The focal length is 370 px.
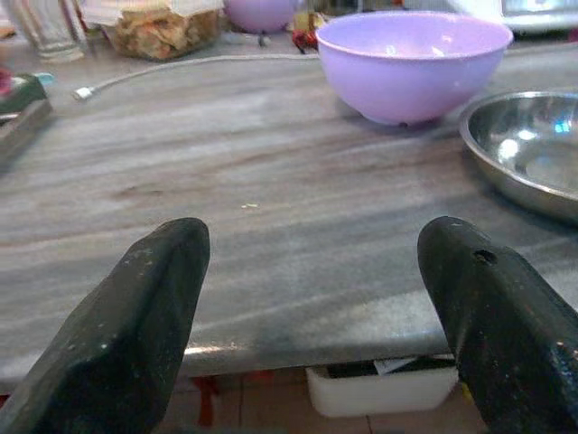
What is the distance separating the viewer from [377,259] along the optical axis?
0.590ft

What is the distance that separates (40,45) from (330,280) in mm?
552

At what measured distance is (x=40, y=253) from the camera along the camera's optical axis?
0.647 feet

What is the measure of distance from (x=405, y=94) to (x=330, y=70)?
0.06 meters

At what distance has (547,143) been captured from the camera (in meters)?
0.24

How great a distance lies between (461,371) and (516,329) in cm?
2.2

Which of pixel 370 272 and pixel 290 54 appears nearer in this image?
pixel 370 272

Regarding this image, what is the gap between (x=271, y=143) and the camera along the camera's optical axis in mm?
279

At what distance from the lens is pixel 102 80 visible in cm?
42.2

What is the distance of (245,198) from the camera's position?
225 millimetres

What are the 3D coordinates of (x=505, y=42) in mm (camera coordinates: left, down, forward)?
(-136, -110, 229)

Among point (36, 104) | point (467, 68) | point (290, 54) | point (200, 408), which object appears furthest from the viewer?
point (200, 408)

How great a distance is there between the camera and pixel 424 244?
0.10 meters

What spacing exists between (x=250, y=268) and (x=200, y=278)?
84 mm

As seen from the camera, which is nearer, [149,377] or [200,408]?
[149,377]

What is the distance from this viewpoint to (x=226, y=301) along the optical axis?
0.17 m

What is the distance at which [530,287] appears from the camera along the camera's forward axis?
0.210 ft

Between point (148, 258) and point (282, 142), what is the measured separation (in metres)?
0.21

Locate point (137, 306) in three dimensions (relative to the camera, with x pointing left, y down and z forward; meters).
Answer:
(0.026, 0.015, 0.062)

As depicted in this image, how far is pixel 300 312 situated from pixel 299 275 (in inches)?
0.82

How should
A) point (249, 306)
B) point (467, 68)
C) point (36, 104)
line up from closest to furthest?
point (249, 306)
point (467, 68)
point (36, 104)

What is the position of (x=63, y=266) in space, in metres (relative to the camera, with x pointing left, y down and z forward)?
(0.117, 0.025, 0.189)

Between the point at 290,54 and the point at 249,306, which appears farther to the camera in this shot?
the point at 290,54
